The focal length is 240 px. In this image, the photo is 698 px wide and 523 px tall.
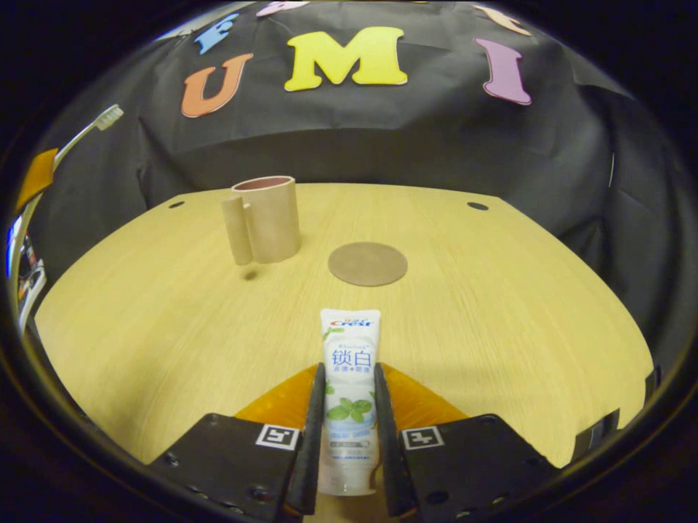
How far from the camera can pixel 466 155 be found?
1.680 feet

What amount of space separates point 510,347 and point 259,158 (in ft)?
2.431

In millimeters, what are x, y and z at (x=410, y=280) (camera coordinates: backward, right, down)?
(-244, 66, 23)

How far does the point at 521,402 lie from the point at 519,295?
14.9cm

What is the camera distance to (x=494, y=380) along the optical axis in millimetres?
129

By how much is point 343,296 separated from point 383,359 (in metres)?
0.084

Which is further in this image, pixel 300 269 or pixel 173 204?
pixel 173 204

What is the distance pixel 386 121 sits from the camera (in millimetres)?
501

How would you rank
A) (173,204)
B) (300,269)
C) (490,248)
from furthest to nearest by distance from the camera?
(173,204) → (490,248) → (300,269)

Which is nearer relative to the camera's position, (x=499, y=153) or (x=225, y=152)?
(x=499, y=153)

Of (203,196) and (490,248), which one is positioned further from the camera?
(203,196)

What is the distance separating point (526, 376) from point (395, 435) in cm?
14.5

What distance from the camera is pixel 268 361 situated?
15.6 centimetres

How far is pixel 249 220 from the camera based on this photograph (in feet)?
0.779

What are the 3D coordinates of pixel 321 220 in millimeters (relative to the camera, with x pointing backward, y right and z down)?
(-388, -48, -79)

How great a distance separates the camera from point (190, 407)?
107 mm

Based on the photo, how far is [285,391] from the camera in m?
0.100

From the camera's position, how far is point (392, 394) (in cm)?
9.8

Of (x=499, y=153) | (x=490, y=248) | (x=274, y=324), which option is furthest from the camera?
(x=499, y=153)

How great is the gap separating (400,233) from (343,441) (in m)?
0.312

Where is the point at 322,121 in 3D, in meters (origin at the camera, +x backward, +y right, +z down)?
(-0.522, -0.075, -0.434)

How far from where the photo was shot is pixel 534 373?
0.124m

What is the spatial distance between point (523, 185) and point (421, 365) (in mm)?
672
